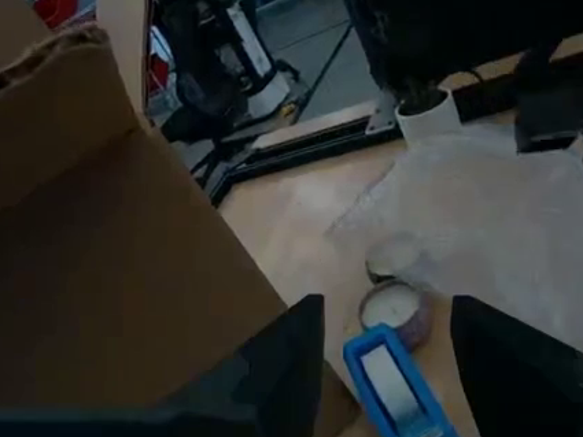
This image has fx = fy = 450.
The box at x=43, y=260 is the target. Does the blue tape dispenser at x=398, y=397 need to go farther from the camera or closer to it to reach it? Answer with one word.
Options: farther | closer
closer

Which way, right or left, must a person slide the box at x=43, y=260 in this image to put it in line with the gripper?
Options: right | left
right

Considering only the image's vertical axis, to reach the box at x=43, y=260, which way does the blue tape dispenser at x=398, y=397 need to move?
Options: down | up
up

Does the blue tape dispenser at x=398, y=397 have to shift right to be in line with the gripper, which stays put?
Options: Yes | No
No

